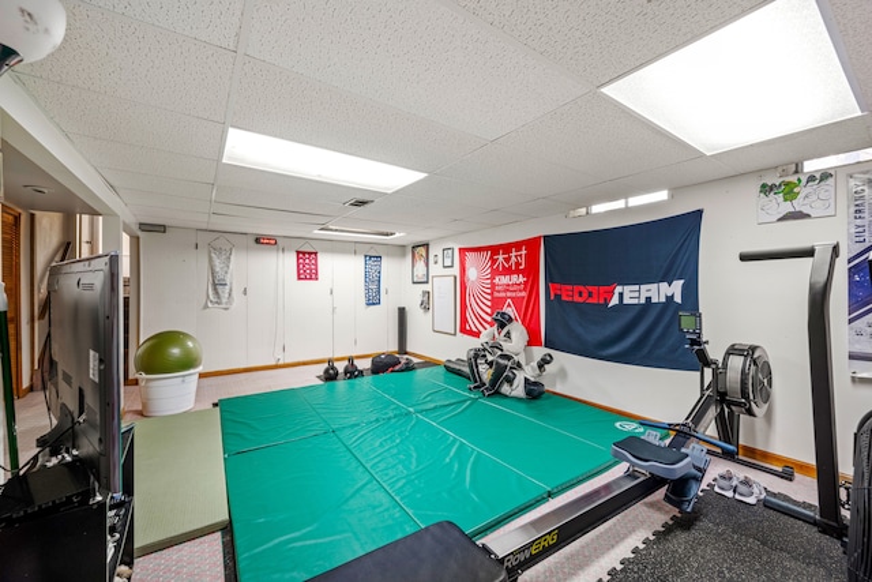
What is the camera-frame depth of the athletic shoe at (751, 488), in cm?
239.6
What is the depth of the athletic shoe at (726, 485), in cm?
248.2
